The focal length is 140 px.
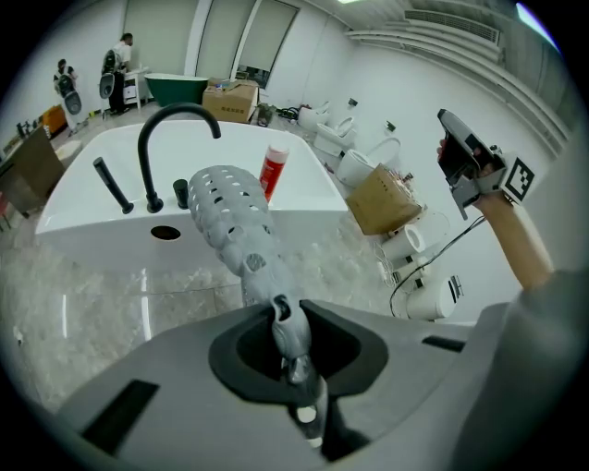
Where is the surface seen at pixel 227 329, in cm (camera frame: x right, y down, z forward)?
(-3.6, 5.0, 6.2)

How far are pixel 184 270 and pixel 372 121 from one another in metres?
3.491

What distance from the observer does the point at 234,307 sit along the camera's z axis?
30.16 inches

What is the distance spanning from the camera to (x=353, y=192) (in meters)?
1.706

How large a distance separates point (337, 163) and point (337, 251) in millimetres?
1908

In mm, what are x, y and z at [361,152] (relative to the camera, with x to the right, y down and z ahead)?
(1322, -1626, 2357)

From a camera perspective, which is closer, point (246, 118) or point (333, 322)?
point (333, 322)

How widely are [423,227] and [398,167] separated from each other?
3.421ft

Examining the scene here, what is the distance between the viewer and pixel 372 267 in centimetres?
138.1

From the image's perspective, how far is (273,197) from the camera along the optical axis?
53.0 centimetres

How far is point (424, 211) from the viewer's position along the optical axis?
4.842 ft

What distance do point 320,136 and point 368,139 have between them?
945mm

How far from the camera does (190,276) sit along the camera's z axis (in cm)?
74.8

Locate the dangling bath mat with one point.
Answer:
[230, 212]

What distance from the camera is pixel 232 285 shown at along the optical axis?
0.826 m

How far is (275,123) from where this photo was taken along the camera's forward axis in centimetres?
233.7

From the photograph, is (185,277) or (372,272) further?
(372,272)

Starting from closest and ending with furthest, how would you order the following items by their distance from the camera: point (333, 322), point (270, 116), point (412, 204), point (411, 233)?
1. point (333, 322)
2. point (412, 204)
3. point (411, 233)
4. point (270, 116)
